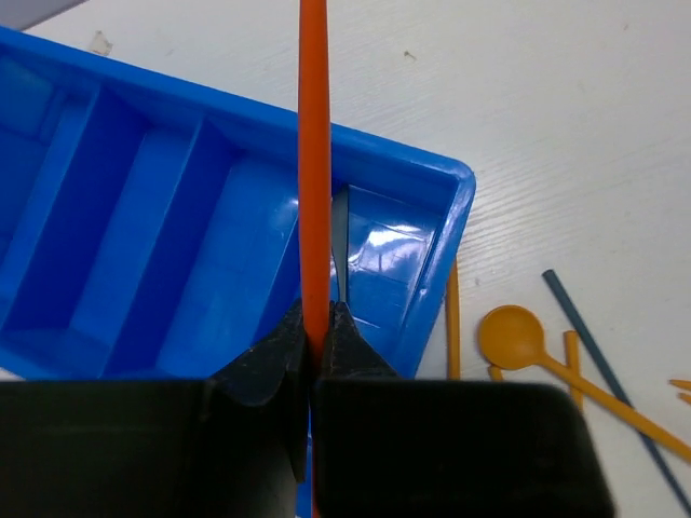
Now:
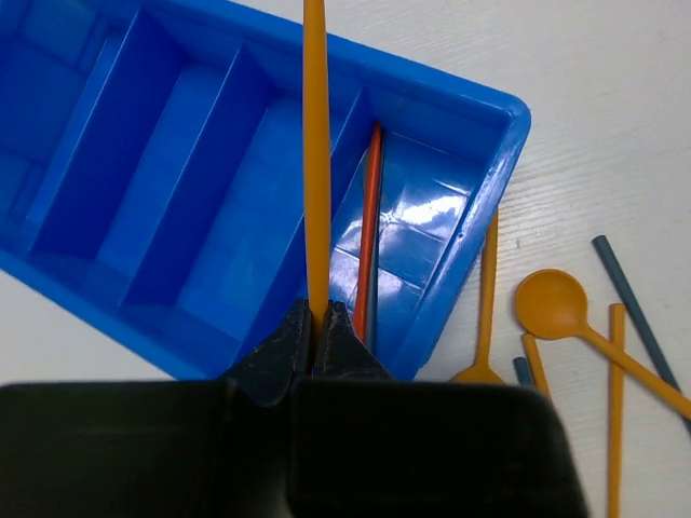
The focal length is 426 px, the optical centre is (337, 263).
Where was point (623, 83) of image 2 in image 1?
[554, 130]
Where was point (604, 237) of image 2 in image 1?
[552, 271]
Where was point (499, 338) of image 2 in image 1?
[467, 372]
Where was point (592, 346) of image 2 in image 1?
[551, 373]
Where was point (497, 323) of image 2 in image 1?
[464, 357]
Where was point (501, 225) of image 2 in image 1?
[460, 265]
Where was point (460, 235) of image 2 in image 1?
[422, 290]
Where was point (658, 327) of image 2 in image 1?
[607, 349]
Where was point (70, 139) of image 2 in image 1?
[34, 208]
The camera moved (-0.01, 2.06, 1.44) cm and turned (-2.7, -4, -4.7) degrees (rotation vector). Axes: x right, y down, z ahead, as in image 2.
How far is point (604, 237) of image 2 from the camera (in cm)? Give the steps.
In image 1: (552, 271)
Lens distortion: small
Corrected for the turn = (552, 271) rotated by (2.7, 4, 4.7) degrees = (590, 270)
Shift in y = 270 - 237 = 33 px
Pixels from centre = 270 - 263 = 7 px
Depth = (focal length · move down - pixels from centre · move ahead) / shift = (426 · 2.06 - 7 · 1.44) / 33 = (877.56 - 10.08) / 33 = 867.48 / 33 = 26.3 cm
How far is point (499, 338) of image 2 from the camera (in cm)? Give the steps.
In image 1: (467, 372)
Lens distortion: small
Corrected for the turn = (467, 372) rotated by (2.7, 4, 4.7) degrees = (490, 365)
Shift in y = 365 - 338 = 27 px
Pixels from centre = 365 - 263 = 102 px
Depth = (focal length · move down - pixels from centre · move ahead) / shift = (426 · 2.06 - 102 · 1.44) / 27 = (877.56 - 146.88) / 27 = 730.68 / 27 = 27.1 cm
